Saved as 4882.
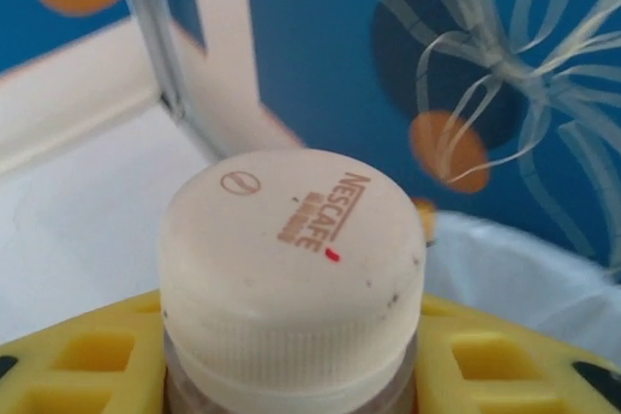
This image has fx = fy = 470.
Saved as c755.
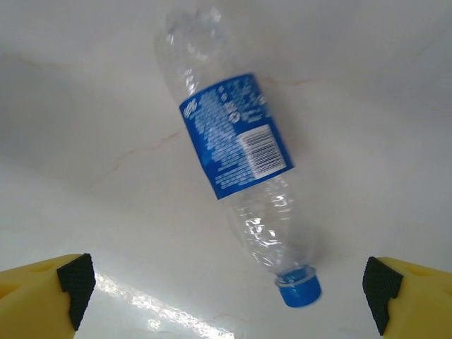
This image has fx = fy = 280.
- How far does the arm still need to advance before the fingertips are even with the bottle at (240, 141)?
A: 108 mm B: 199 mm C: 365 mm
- A
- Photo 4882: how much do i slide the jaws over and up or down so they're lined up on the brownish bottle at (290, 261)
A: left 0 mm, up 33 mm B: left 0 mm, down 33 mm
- A
